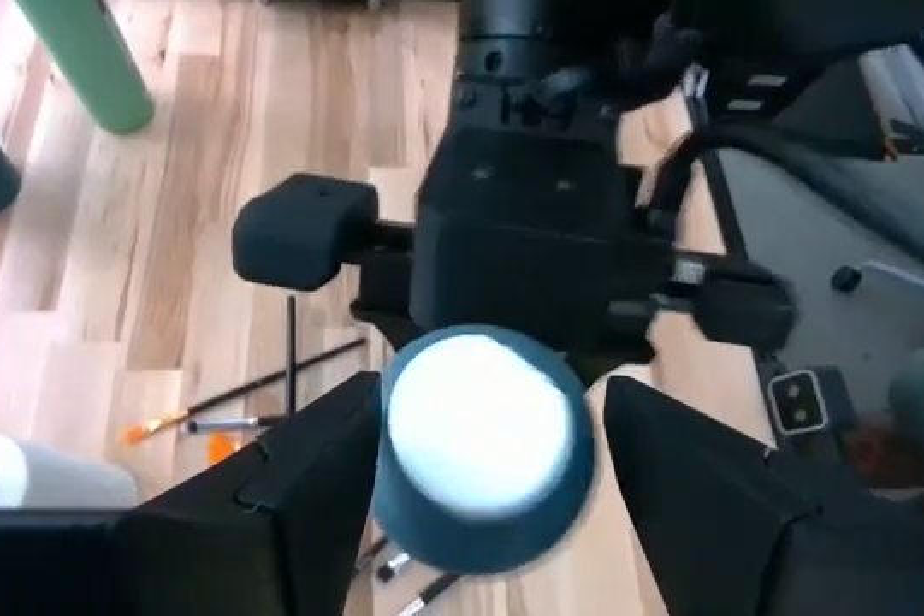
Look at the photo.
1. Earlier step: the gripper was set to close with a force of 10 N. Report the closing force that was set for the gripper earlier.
10 N
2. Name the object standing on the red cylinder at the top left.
The cylinder at the top left is green, and nothing is seen standing on it.
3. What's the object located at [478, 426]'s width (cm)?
2.8 cm
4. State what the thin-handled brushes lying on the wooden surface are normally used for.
Painting
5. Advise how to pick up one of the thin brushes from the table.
Grip it gently by the handle, avoiding the bristles.
